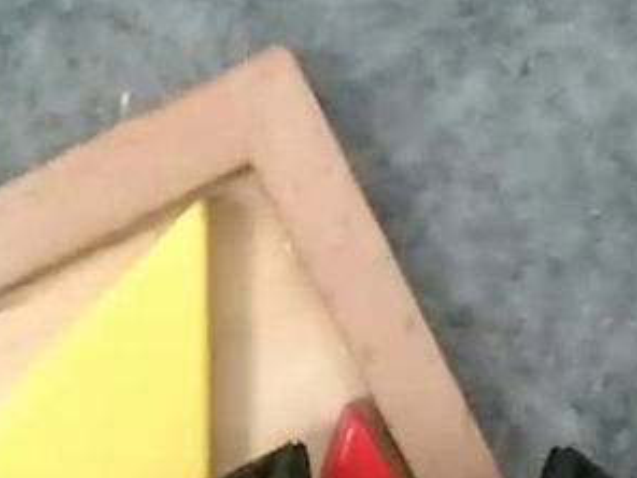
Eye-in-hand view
**i need the depth for the spot at pixel (338, 332)
1. 12.4 cm 2. 43.5 cm 3. 28.6 cm 4. 18.9 cm**
1.

**Tell me the distance from the viewpoint to the tray at (334, 218).
1. 26.7 cm 2. 17.6 cm 3. 40.4 cm 4. 11.6 cm**
4.

**What is the depth value of the spot at pixel (95, 395)?
1. 24.1 cm 2. 17.0 cm 3. 12.0 cm**
3.

**Can you tell how far the spot at pixel (584, 110) is from the camera?
1. 12.3 cm 2. 5.8 cm**
1.

**Estimate the camera's range to the spot at pixel (605, 457).
1. 12.8 cm 2. 18.3 cm**
1.

